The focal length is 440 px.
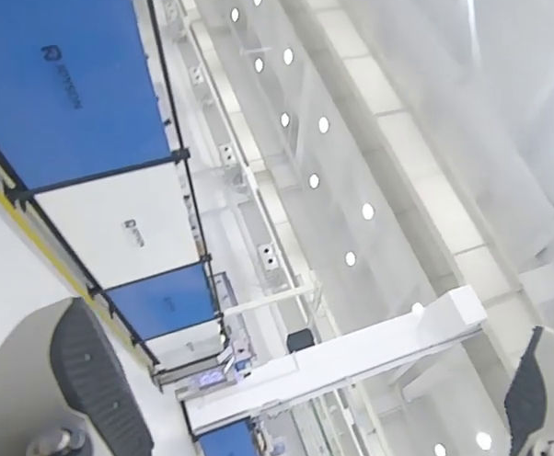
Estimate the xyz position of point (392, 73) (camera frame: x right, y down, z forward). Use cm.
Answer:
(214.1, -283.8, 853.6)

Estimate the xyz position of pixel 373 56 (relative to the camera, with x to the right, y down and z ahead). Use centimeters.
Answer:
(179.4, -315.2, 864.7)

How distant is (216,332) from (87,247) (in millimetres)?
2462

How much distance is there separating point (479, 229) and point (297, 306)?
12.189ft

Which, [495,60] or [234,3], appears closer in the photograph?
[495,60]

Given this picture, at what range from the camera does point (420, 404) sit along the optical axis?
8029mm

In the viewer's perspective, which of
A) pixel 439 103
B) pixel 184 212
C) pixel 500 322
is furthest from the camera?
pixel 439 103

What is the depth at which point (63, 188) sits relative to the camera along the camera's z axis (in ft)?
9.909

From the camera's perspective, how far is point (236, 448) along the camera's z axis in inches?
263.02

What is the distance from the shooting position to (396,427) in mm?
7926

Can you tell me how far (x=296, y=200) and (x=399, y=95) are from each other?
9.333 feet

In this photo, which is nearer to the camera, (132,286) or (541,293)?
(132,286)

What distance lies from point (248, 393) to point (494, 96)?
5.934 metres

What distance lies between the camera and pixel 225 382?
21.644 feet

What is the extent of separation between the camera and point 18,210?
3001 mm

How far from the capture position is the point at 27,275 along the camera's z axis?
110.16 inches

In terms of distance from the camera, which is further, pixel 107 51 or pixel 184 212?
pixel 184 212

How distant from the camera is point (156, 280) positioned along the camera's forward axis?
164.95 inches

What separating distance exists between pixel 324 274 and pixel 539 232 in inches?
157.81

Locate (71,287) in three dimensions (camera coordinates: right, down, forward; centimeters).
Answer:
(-163.8, 47.4, 358.5)

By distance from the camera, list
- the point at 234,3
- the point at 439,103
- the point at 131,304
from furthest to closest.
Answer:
the point at 234,3, the point at 439,103, the point at 131,304

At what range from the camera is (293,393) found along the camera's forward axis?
6491 mm

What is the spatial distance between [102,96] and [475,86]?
623.6cm
